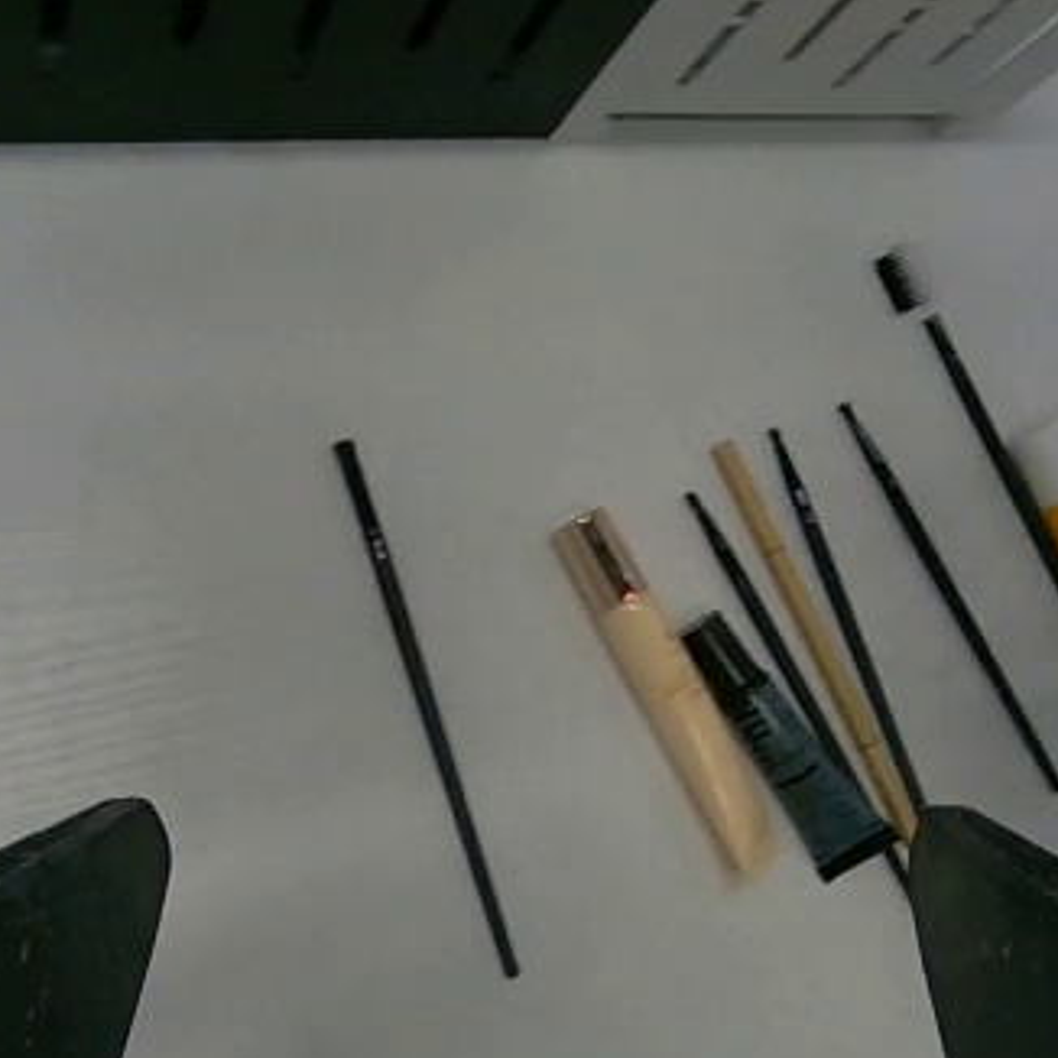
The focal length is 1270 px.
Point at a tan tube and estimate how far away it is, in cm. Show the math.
Position in the image: (666, 679)
Edge pixels: (574, 519), (767, 865)
Size in pixels = √((767 - 574)² + (865 - 519)²) = 396 px
Real size ≈ 12.4 cm
Distance from the camera = focal length · real size / size in pixels = 1270 · 12.4 / 396 = 39.8 cm
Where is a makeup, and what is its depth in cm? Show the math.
Position in the image: (838, 825)
Edge pixels: (713, 614), (861, 862)
Size in pixels = √((861 - 713)² + (862 - 614)²) = 289 px
Real size ≈ 9.5 cm
Distance from the camera = focal length · real size / size in pixels = 1270 · 9.5 / 289 = 41.7 cm
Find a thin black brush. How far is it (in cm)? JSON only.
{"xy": [897, 270], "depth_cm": 46.6}
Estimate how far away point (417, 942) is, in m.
0.357
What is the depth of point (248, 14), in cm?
30.8
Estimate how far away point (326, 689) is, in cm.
35.7
